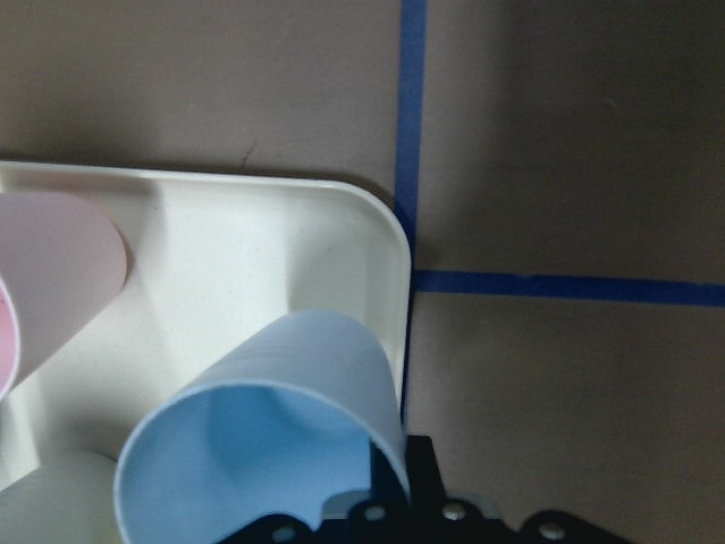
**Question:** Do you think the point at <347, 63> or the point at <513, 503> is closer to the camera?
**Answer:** point at <347, 63>

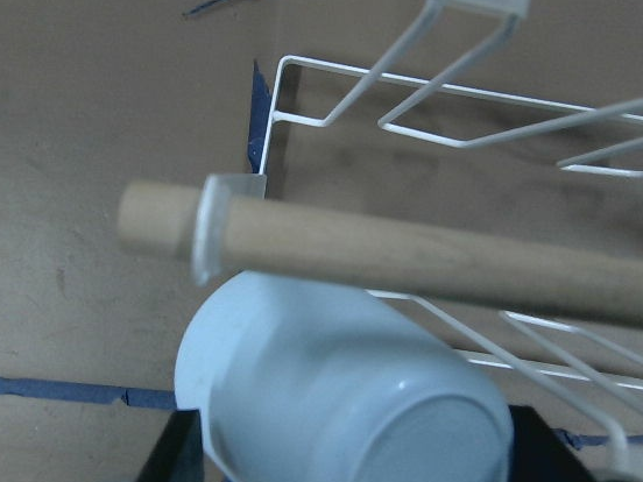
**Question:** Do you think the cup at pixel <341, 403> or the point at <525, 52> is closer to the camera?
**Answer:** cup at pixel <341, 403>

